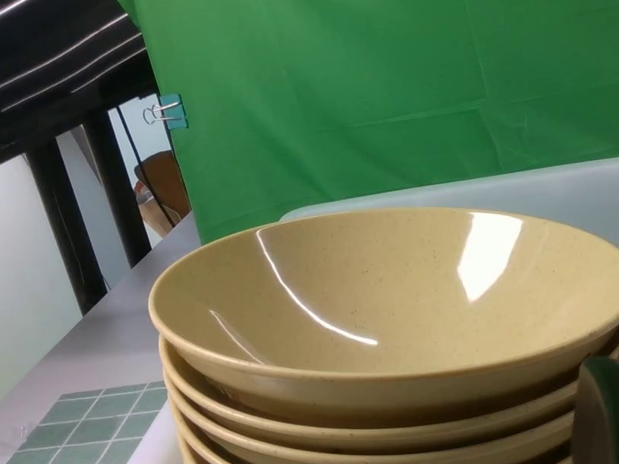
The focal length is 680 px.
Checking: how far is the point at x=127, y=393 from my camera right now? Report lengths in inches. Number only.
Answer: 27.1
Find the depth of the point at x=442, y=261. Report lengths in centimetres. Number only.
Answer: 38.9
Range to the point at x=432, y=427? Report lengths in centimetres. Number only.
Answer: 22.3
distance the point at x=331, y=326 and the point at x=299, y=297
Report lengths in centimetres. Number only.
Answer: 2.4
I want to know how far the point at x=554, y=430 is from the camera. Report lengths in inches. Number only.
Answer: 9.1
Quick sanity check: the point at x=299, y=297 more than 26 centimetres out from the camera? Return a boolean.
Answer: true
